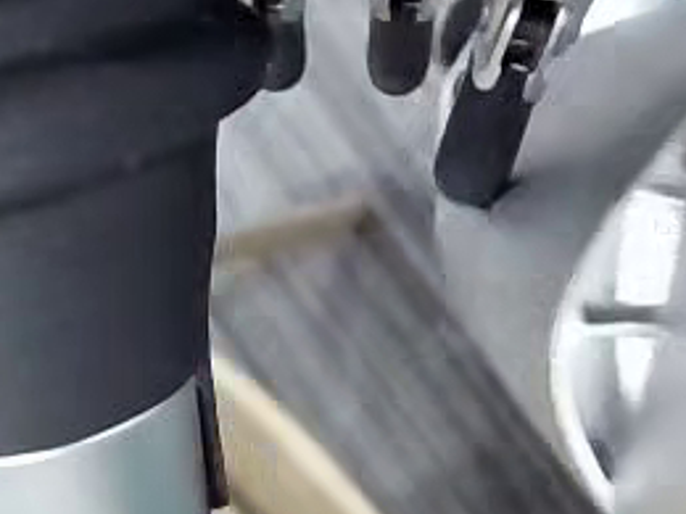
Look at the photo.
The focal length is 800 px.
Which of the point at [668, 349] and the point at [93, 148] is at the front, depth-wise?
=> The point at [93, 148]
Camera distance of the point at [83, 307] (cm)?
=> 6.2 centimeters
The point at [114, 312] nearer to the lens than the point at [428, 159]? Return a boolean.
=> True
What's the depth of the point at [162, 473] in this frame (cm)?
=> 6.8 centimeters
